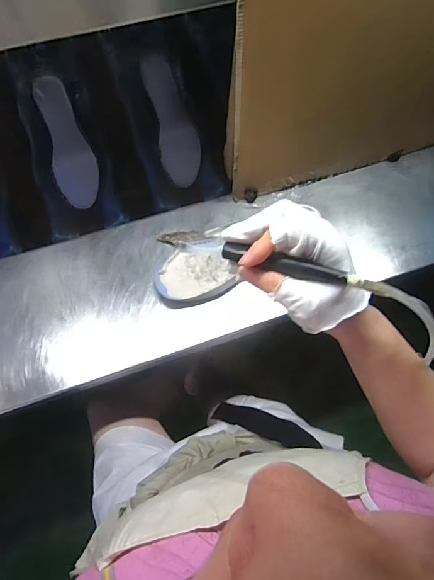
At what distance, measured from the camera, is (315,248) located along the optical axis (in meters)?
0.293

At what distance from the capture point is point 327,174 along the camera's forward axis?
0.723 meters

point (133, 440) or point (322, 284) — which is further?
point (133, 440)

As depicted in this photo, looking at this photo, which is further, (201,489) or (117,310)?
(117,310)

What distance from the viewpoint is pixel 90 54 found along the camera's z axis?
2.848ft

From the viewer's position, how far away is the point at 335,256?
0.293 metres

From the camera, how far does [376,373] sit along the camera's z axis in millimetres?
343

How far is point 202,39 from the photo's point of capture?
80.6 centimetres

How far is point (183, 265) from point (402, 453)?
40.4 cm

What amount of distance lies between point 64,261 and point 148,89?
0.352 m

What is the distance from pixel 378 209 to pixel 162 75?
459 millimetres

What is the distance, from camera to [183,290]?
61.6 cm

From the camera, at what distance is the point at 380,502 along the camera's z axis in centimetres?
26.4

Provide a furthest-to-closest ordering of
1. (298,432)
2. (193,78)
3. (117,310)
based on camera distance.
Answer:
(193,78) → (117,310) → (298,432)

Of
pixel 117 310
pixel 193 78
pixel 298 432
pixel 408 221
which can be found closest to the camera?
pixel 298 432

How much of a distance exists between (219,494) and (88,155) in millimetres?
638

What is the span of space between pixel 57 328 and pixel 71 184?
0.276 meters

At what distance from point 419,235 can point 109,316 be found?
1.802ft

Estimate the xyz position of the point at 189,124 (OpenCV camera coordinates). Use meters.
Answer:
(-0.050, -0.307, 0.755)

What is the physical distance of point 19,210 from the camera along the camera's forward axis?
2.405 ft

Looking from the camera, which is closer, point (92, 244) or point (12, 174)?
point (92, 244)

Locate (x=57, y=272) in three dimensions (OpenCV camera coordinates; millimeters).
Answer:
(-256, -25, 648)

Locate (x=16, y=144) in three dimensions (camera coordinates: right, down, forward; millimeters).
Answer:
(-390, -280, 797)
